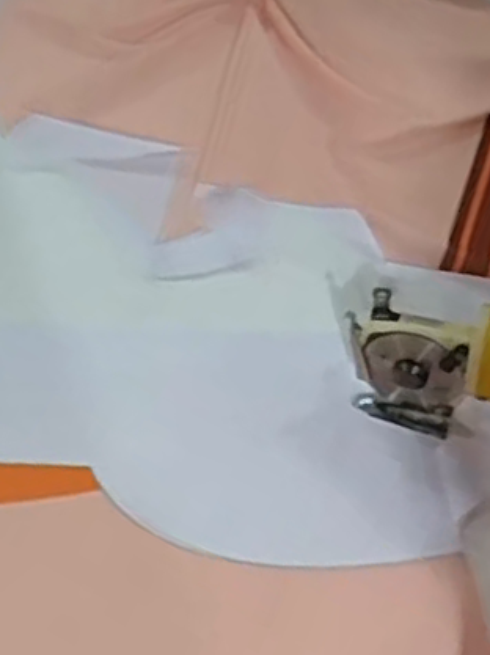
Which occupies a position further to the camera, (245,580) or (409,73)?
(409,73)

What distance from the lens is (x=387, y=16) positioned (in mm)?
752

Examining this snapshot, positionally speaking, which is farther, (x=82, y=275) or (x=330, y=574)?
(x=82, y=275)

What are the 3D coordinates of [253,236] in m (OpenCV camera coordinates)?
(0.006, -0.068, 0.685)

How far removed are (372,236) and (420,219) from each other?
3.9 cm

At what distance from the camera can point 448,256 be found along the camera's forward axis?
2.234 ft

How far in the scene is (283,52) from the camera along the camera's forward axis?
2.392 ft

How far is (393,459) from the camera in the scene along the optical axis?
637 millimetres

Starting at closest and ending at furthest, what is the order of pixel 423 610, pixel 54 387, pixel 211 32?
pixel 423 610 → pixel 54 387 → pixel 211 32

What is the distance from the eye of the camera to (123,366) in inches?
26.25

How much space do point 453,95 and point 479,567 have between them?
35.2 cm

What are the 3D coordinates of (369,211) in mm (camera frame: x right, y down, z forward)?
(92, -87, 691)

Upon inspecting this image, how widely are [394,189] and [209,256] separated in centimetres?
14.9

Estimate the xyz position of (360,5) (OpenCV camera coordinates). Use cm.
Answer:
(9.5, -26.5, 75.5)

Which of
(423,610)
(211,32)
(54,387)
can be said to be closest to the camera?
(423,610)

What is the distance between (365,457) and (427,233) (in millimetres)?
172

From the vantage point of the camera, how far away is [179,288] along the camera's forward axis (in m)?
0.679

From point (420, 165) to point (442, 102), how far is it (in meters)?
0.058

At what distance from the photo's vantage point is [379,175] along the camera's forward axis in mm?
702

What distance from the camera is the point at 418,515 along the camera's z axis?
622 millimetres

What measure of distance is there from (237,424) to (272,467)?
0.038 m

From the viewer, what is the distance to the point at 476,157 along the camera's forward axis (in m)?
0.708

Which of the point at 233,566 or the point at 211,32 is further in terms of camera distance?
the point at 211,32
